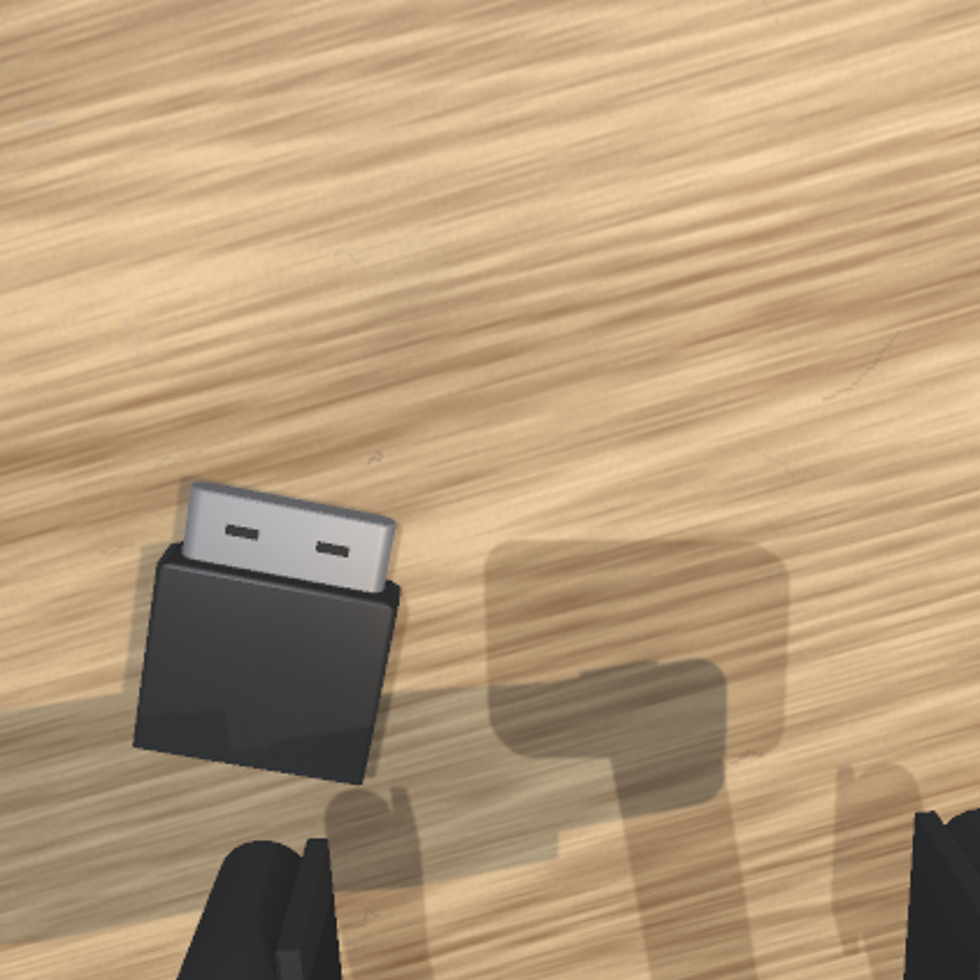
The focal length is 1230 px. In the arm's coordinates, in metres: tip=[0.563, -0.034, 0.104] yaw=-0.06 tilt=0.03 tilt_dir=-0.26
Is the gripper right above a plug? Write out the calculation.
Plug: at (270, 635)
Going straight down, the gripper lands at: (580, 719)
Gap right in the image ≈ -0.042 m
Gap up in the image ≈ 0.020 m
Image right, in the arm's axes = (cos(yaw), sin(yaw)) = (cos(-0.06), sin(-0.06)) = (0.998, -0.060)
Image up, in the arm's axes = (-sin(yaw), cos(yaw)) = (0.060, 0.998)
Move = gap right · image right + gap up · image up = -0.042 · (0.998, -0.060) + 0.020 · (0.060, 0.998) = (-0.041, 0.022) m
Goal = tip + move = (0.563, -0.034) + (-0.041, 0.022) = (0.522, -0.012) m
Length of the move = √((-0.041)² + 0.022²) = 0.047 m
Lined up (within 0.02 m)? 0.047 ≥ 0.02, so no
